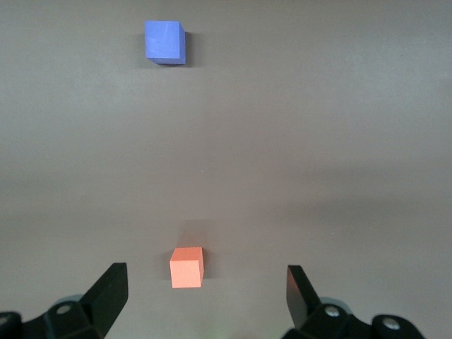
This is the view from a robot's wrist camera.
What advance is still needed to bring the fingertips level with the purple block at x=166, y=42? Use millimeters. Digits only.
338
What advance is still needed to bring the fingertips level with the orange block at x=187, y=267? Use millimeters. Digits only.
383
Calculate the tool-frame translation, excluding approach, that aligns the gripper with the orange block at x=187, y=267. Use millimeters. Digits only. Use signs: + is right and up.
[-69, -186]
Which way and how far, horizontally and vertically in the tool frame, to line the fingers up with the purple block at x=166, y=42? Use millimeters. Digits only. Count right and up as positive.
[-92, 244]
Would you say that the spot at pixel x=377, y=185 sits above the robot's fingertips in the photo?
yes
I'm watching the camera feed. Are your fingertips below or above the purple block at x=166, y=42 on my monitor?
below
